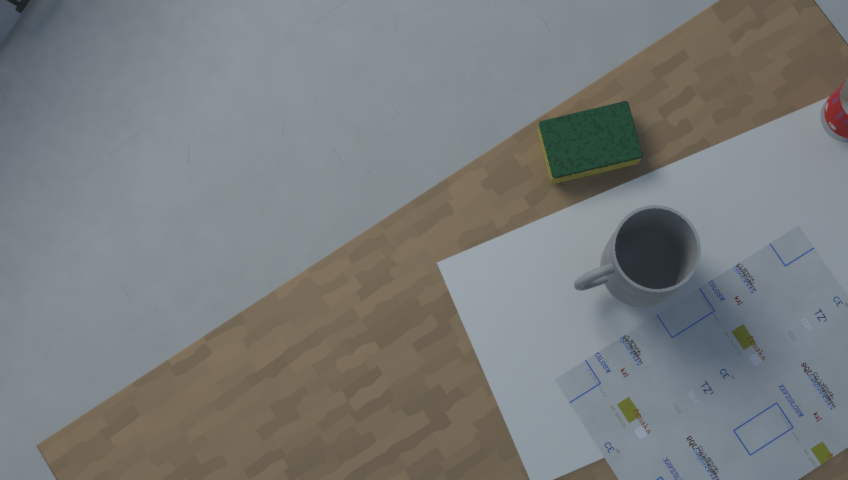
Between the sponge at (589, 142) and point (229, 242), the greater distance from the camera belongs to point (229, 242).
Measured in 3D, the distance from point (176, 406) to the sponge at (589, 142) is 0.5 meters.
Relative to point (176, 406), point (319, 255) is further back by 0.7 meters.
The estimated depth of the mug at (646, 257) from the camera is 1.3 meters.
